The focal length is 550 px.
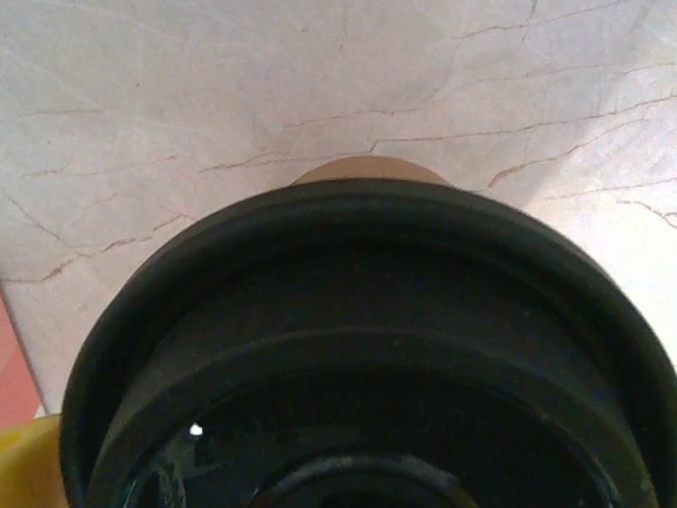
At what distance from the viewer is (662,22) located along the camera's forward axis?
0.13 metres

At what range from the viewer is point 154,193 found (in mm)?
161

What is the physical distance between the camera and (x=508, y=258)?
0.226ft

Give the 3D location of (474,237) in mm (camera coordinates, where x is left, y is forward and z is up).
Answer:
(-17, 68, 2)

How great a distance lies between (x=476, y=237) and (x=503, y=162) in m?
0.09

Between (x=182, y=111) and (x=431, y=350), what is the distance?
11.9 centimetres

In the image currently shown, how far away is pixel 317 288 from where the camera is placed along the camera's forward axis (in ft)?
0.21

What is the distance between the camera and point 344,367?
58 mm

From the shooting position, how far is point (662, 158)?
14.6 centimetres

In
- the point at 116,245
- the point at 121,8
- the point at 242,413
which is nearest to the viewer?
the point at 242,413

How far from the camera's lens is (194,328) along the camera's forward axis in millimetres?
67

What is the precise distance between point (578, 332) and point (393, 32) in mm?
98

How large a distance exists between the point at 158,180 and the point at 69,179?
2.7cm

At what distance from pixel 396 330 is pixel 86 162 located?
133mm

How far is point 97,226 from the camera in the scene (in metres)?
0.17

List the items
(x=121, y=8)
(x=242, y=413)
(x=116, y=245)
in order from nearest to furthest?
(x=242, y=413) → (x=121, y=8) → (x=116, y=245)

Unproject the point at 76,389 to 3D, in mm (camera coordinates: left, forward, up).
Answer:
(36, 77, -19)

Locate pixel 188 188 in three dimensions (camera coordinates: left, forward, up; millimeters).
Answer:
(44, 159, 19)

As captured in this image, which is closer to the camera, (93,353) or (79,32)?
(93,353)

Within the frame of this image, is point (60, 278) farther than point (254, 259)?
Yes

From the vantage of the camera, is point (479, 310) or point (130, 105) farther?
point (130, 105)

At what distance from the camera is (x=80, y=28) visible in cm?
14.5
